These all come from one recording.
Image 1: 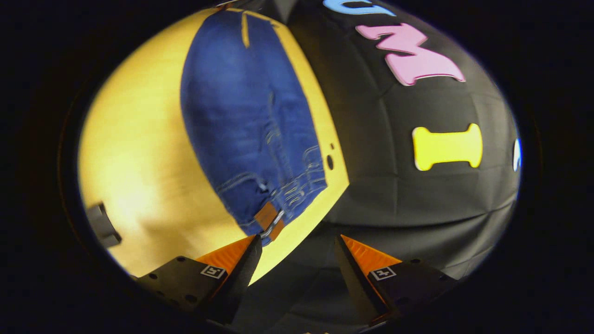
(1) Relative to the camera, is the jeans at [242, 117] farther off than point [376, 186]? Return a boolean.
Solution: false
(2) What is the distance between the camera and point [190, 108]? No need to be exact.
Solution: 16 centimetres
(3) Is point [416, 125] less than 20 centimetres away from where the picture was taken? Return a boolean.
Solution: false
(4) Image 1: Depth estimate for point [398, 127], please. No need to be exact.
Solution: 41 centimetres
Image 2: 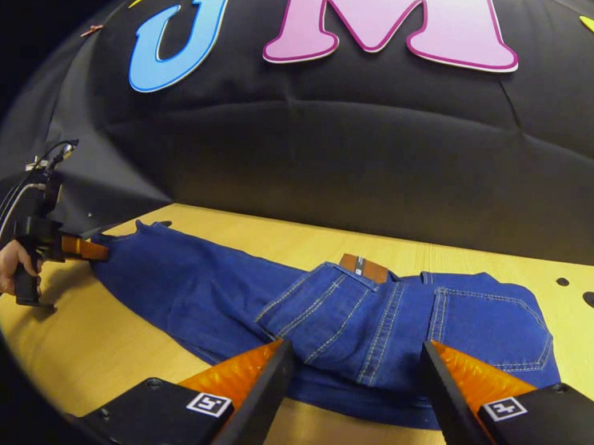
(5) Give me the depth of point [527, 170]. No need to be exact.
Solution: 26 centimetres
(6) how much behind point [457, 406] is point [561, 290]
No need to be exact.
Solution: 16 centimetres
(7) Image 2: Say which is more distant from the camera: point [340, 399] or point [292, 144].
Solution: point [292, 144]
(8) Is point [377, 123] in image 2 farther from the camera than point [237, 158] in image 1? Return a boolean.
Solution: true
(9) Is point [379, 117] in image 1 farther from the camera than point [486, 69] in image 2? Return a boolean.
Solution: true
